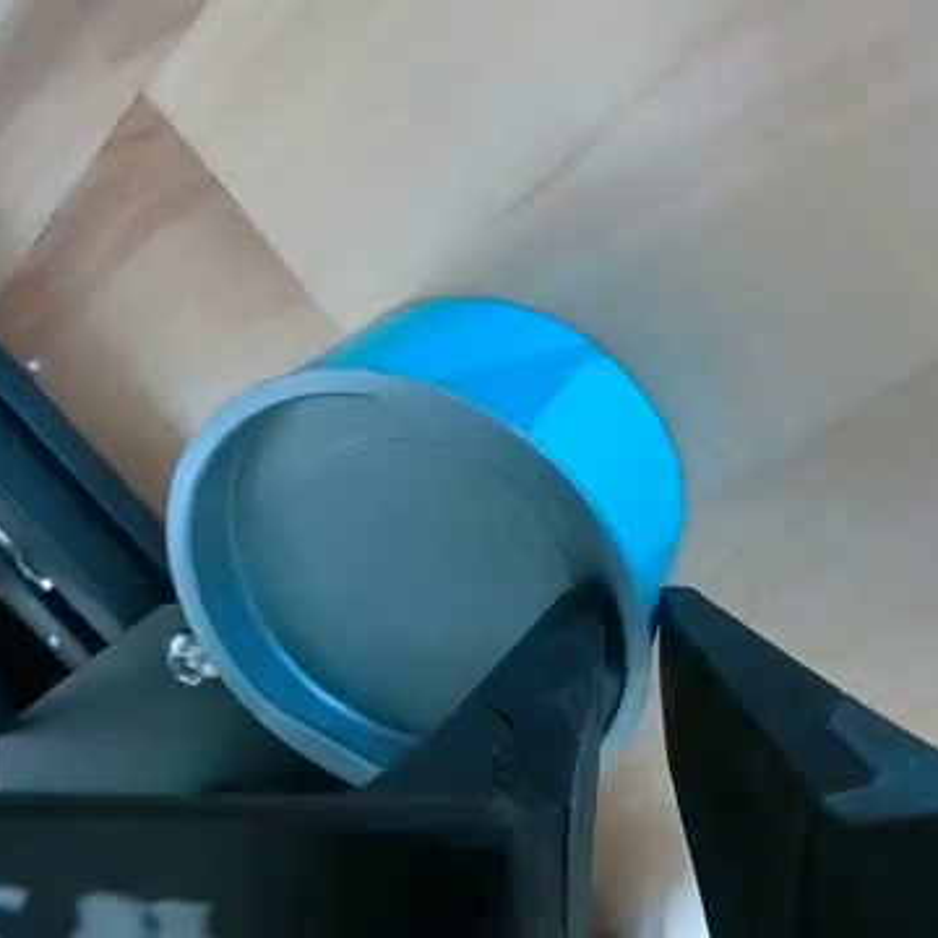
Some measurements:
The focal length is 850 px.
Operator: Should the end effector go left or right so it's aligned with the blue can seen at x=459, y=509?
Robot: Left
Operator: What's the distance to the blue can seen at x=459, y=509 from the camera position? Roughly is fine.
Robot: 11 cm
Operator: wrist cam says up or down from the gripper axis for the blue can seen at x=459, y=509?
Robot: Up
